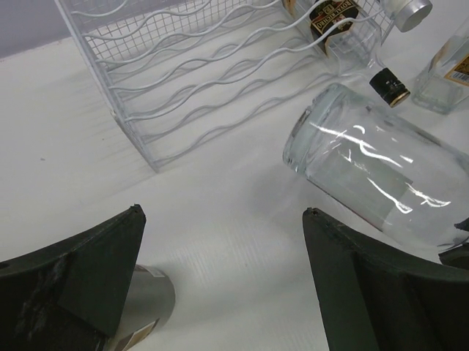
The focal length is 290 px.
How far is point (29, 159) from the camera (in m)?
0.399
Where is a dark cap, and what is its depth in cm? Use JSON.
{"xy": [386, 84], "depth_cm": 37.6}
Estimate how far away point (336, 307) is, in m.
0.104
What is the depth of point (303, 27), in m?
0.435
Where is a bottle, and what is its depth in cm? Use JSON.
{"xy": [398, 177], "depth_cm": 22.3}
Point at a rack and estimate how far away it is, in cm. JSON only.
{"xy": [173, 63], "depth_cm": 45.2}
